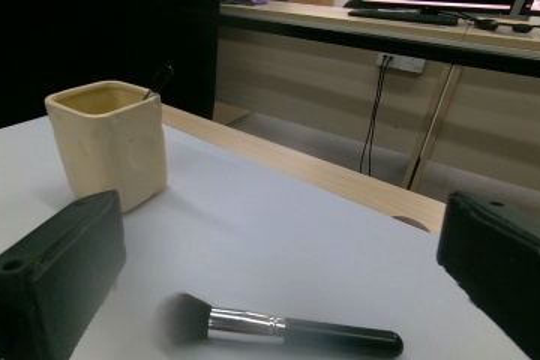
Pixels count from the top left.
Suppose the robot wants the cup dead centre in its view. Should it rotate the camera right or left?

left

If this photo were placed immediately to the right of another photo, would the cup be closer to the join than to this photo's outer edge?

yes

